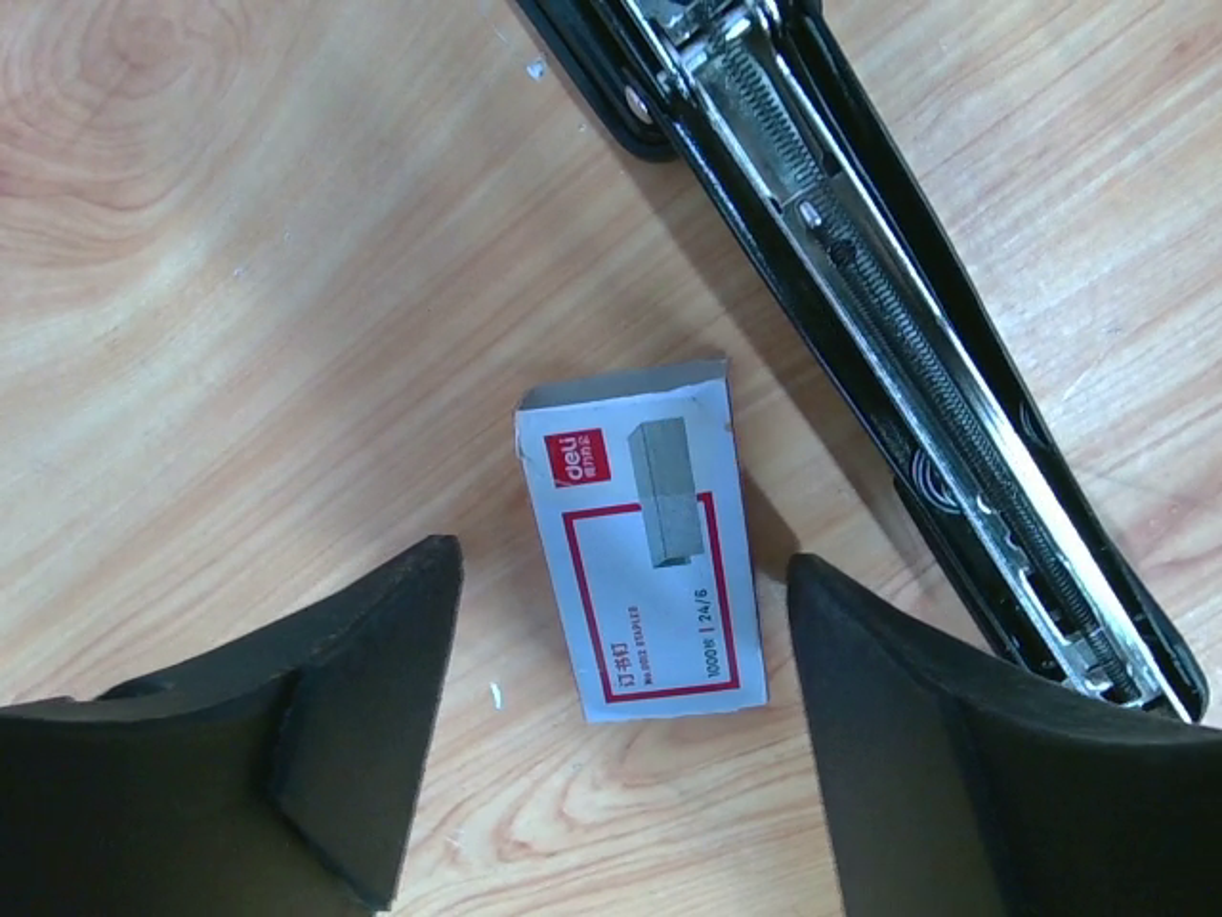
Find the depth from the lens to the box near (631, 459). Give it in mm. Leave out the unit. 129
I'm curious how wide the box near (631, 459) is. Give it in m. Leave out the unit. 0.036
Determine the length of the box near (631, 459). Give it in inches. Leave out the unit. 2.7
